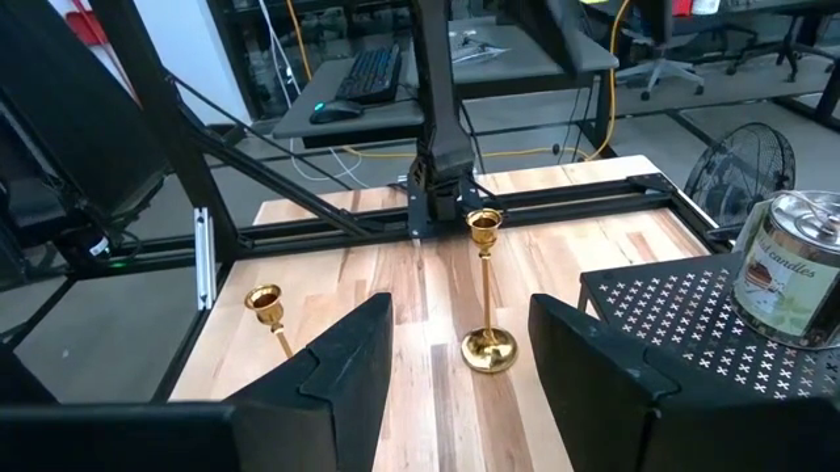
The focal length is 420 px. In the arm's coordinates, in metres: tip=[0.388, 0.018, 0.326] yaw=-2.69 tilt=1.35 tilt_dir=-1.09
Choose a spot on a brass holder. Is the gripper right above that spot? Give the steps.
Brass holder: pixel (264, 296)
Going straight down, the gripper lands: below the picture
Offset right in the picture ≈ -0.186 m
Offset up in the picture ≈ 0.212 m
Picture right, in the arm's axes = (cos(yaw), sin(yaw)) = (cos(-2.69), sin(-2.69)) = (-0.900, -0.436)
Picture up, in the arm's axes = (-sin(yaw), cos(yaw)) = (0.436, -0.900)
Move = offset right · picture right + offset up · picture up = -0.186 · (-0.900, -0.436) + 0.212 · (0.436, -0.900) = (0.260, -0.110) m
Target = tip + move = (0.388, 0.018) + (0.260, -0.110) = (0.648, -0.092) m
Distance to move = √(0.260² + (-0.110)²) = 0.282 m
Lined up (within 0.02 m)? 0.282 ≥ 0.02, so no
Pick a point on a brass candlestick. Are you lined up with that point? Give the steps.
Brass candlestick: pixel (488, 345)
Going straight down, the gripper lands: below the picture
Offset right in the picture ≈ 0.018 m
Offset up in the picture ≈ 0.269 m
Picture right, in the arm's axes = (cos(yaw), sin(yaw)) = (cos(-2.69), sin(-2.69)) = (-0.900, -0.436)
Picture up, in the arm's axes = (-sin(yaw), cos(yaw)) = (0.436, -0.900)
Move = offset right · picture right + offset up · picture up = 0.018 · (-0.900, -0.436) + 0.269 · (0.436, -0.900) = (0.101, -0.250) m
Target = tip + move = (0.388, 0.018) + (0.101, -0.250) = (0.489, -0.232) m
Distance to move = √(0.101² + (-0.250)²) = 0.270 m
Lined up (within 0.02 m)? 0.270 ≥ 0.02, so no
